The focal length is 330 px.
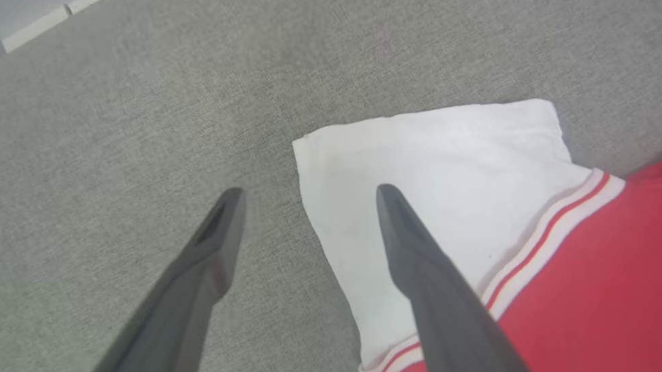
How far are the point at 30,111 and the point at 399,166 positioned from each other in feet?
0.72

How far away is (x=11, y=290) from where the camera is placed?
181 millimetres

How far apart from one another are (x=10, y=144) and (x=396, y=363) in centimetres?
25.3

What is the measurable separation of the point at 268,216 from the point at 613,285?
0.643ft

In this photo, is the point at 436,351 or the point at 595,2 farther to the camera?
the point at 595,2

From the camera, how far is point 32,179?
18.3 cm

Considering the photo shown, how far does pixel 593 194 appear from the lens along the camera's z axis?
6.99 inches

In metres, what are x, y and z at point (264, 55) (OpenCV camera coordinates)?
(-0.038, -0.074, 0.184)

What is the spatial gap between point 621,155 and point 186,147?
0.806 ft

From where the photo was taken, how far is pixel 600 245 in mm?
182

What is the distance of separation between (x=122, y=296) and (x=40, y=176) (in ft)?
0.28

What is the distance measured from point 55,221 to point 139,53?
10.8 cm

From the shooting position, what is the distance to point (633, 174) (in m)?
0.18

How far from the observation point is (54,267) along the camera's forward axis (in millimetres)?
181

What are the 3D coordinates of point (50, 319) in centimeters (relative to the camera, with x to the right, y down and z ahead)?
(-15.7, 7.5, 18.0)

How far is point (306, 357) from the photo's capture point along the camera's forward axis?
181 millimetres

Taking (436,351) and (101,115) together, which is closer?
(436,351)

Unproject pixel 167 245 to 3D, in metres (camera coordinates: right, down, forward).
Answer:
(-0.089, 0.033, 0.180)

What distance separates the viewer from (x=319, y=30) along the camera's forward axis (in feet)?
0.60

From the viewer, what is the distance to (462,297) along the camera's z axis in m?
0.07

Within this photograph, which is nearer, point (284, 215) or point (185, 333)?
point (185, 333)
